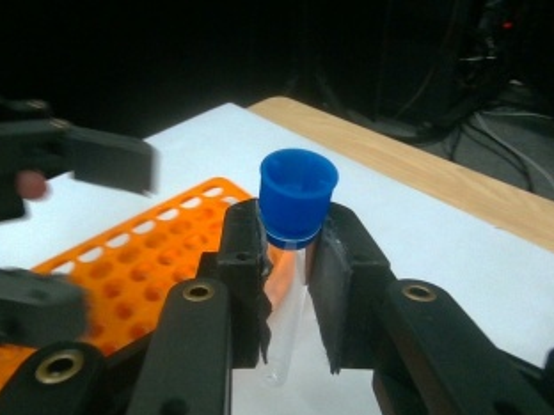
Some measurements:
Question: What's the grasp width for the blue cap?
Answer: 0.013 metres

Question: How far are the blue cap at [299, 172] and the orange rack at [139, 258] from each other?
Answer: 0.232 metres

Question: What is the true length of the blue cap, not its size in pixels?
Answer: 0.020 metres

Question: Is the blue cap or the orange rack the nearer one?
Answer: the blue cap

